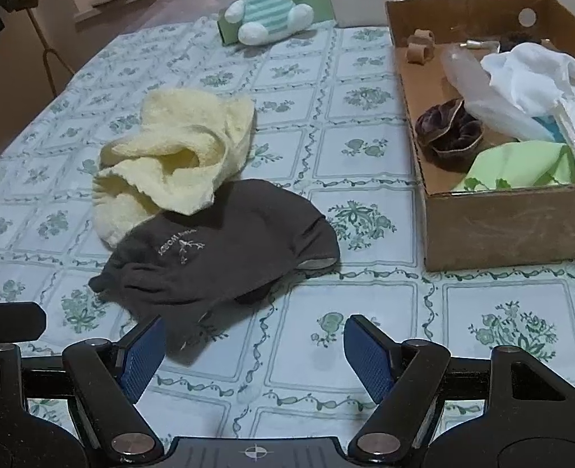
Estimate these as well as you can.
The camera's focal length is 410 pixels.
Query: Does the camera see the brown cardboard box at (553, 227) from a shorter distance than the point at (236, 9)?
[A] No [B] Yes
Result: [B] Yes
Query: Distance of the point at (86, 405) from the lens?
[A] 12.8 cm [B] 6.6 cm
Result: [B] 6.6 cm
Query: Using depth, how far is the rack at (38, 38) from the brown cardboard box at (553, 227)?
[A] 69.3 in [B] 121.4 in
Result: [A] 69.3 in
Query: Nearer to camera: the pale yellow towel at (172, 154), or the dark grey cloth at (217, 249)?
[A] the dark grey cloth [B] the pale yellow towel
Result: [A] the dark grey cloth
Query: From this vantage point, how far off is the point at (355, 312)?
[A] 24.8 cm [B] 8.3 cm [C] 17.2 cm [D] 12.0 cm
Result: [A] 24.8 cm
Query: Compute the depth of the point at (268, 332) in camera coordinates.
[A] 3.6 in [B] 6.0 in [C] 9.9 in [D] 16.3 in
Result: [C] 9.9 in
